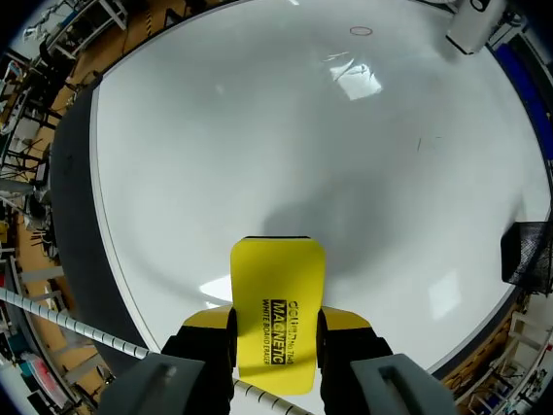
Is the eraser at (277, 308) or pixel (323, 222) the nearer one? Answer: The eraser at (277, 308).
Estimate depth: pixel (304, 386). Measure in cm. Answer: 8.4 centimetres.
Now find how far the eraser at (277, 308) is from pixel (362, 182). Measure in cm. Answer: 12.2 centimetres.
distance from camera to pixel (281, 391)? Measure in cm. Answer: 8.4 centimetres.
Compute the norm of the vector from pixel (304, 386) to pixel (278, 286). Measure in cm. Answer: 6.8 centimetres.
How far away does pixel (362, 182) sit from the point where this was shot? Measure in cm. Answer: 15.9 centimetres.
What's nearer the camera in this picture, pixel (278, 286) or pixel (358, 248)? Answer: Pixel (278, 286).
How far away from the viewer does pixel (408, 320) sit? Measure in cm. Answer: 14.6 centimetres.
